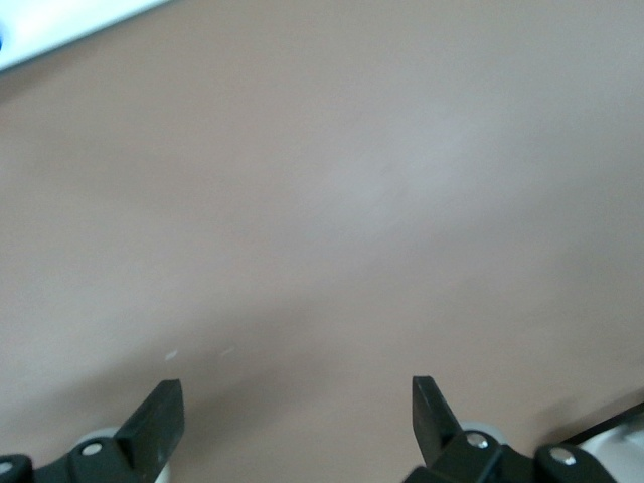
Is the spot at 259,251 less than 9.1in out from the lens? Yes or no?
No.
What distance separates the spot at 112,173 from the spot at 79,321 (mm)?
172mm.
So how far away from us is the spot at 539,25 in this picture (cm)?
46.1cm.
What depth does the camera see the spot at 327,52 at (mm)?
451mm.
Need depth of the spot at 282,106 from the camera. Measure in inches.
17.7in.
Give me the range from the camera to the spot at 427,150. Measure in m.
0.456m.
